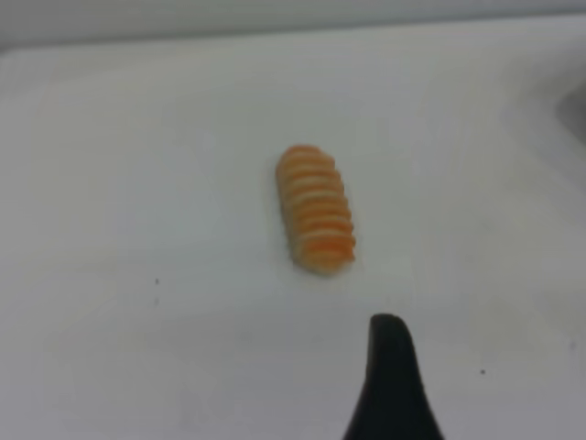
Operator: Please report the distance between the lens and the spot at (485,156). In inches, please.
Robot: 24.2
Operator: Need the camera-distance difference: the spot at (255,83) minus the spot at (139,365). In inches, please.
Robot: 8.0
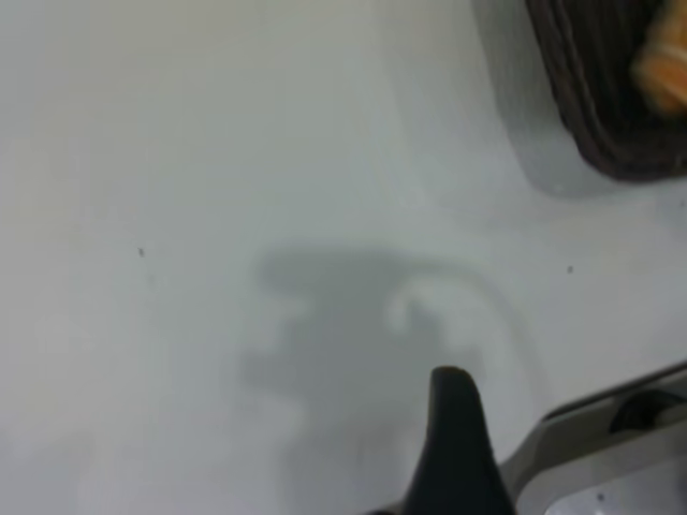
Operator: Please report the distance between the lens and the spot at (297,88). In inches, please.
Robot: 18.0
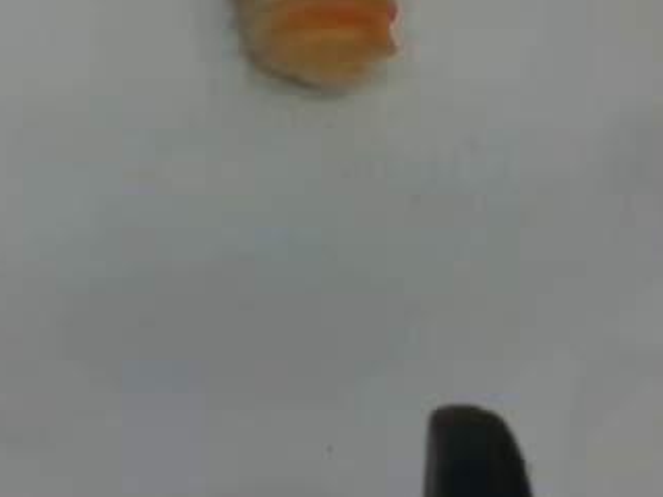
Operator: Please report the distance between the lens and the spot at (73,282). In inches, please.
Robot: 18.1
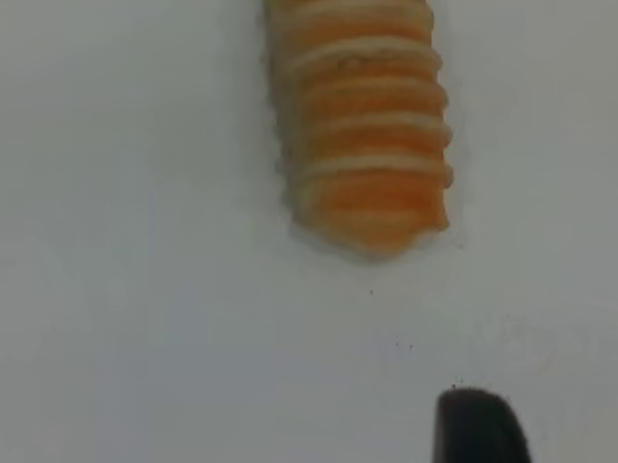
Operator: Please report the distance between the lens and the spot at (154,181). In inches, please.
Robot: 18.1
